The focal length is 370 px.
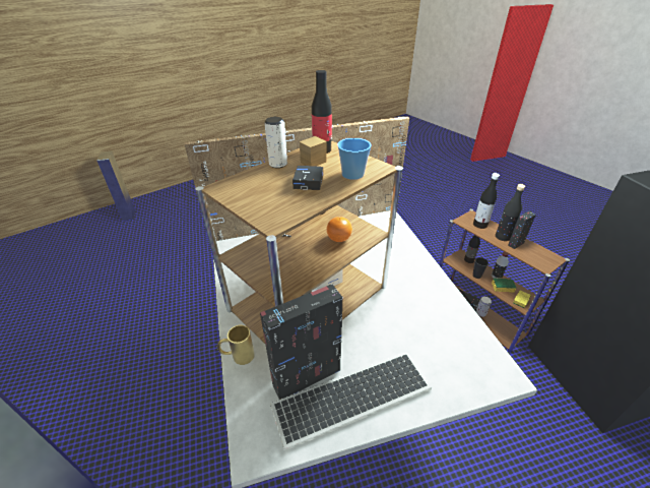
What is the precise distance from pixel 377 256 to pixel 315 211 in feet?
2.187

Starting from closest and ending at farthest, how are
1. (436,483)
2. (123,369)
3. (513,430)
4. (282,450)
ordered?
(282,450), (436,483), (513,430), (123,369)

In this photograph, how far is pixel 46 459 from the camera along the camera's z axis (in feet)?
3.706

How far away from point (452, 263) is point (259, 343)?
4.628ft

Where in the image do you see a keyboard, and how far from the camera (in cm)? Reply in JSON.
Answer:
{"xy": [346, 400], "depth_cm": 101.0}

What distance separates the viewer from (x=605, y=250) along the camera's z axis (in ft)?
5.013

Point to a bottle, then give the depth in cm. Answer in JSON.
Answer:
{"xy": [322, 111], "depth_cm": 106.0}

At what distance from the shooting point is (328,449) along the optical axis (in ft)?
3.038

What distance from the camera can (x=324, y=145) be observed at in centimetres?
106.3

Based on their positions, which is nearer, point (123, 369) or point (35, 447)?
point (35, 447)

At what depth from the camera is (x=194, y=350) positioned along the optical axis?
207.8 centimetres

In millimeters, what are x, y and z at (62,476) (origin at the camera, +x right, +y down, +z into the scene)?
(-856, 757, 1207)

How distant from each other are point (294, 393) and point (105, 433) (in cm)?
124.7

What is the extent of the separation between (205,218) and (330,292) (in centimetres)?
41.3

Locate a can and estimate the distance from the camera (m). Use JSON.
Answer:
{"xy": [275, 141], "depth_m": 1.017}

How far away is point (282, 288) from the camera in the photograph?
3.358 feet

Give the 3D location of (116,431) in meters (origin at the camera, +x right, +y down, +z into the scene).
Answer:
(-0.976, 0.876, 1.730)

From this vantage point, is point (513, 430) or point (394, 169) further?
point (513, 430)

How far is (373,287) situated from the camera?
4.444 ft

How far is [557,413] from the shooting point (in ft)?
5.848

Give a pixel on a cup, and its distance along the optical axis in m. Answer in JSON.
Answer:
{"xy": [353, 160], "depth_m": 0.969}
